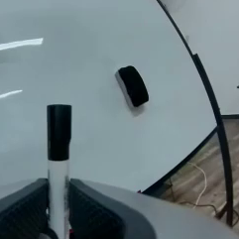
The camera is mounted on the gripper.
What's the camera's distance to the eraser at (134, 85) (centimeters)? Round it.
42 centimeters
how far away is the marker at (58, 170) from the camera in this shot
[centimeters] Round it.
10 centimeters
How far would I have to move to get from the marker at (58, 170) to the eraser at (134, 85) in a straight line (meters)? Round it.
0.36 meters
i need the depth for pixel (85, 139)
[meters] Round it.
0.37 meters
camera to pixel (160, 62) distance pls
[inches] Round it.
21 inches
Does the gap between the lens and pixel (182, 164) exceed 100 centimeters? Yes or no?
no
